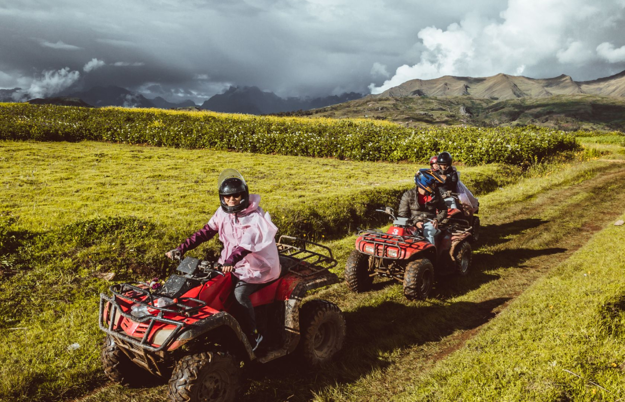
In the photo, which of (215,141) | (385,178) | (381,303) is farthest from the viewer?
(215,141)

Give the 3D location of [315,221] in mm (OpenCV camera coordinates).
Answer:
(78, 535, 10412)

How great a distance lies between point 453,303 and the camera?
6550mm

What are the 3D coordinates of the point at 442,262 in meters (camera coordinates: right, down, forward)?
(2.43, 1.15, 7.42)

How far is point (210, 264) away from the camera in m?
3.98

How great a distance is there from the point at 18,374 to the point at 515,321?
244 inches

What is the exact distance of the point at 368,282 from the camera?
708 centimetres

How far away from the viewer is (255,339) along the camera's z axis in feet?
13.8

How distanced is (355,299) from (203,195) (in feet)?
23.1

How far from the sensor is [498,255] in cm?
902

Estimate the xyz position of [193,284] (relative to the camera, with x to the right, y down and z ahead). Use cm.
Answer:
(-120, 84, 390)

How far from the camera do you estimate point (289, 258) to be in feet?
16.7

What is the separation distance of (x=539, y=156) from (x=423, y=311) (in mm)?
20226

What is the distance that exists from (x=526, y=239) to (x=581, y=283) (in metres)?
3.54

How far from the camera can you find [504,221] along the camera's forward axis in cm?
1193

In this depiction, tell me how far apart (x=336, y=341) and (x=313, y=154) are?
20762mm

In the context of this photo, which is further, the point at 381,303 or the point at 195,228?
the point at 195,228

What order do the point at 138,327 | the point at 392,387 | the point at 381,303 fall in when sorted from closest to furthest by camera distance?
1. the point at 138,327
2. the point at 392,387
3. the point at 381,303

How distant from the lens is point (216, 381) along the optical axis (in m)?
3.62

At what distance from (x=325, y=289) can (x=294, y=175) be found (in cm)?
1051

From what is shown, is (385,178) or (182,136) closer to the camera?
(385,178)

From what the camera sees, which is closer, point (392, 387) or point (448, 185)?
point (392, 387)

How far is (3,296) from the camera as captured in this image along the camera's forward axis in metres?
5.73
